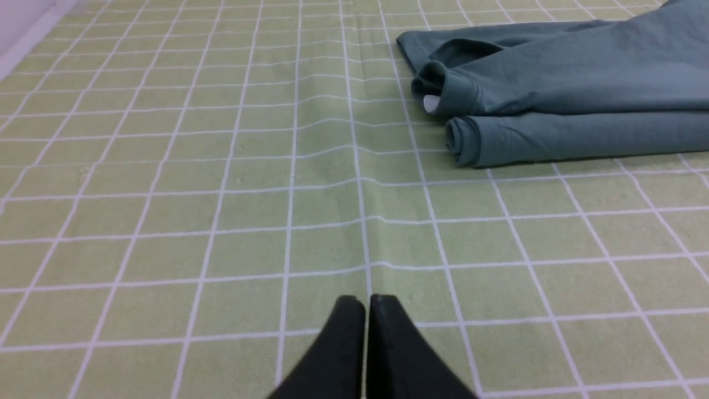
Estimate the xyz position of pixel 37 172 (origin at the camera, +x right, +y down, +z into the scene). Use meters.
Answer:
(-0.237, -0.025, 0.372)

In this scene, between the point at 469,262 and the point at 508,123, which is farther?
the point at 508,123

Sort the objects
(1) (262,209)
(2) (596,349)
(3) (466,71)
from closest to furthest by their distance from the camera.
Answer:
(2) (596,349)
(1) (262,209)
(3) (466,71)

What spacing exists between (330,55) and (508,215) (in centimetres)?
26.7

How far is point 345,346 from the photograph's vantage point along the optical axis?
3.52 inches

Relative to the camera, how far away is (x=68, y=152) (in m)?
0.392

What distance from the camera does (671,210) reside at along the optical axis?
1.097 ft

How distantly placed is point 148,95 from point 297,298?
27.8 cm

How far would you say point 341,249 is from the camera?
310mm

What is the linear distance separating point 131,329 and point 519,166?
0.279 metres

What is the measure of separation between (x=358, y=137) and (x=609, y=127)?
7.24 inches

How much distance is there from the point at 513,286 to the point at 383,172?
13.0 cm

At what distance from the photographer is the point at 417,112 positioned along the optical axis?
1.408 feet

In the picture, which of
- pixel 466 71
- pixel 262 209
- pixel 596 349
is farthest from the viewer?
pixel 466 71

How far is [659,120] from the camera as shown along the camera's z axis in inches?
14.35

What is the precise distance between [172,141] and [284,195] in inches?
4.66

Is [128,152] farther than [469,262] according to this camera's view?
Yes

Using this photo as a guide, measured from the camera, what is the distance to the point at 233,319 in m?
0.273

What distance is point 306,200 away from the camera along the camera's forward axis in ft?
1.136

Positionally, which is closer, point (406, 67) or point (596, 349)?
point (596, 349)

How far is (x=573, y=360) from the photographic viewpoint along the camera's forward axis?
0.825 ft

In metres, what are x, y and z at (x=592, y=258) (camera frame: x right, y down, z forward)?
(0.142, 0.032, 0.303)

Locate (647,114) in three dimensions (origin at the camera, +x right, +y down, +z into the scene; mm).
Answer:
(212, -67, 367)
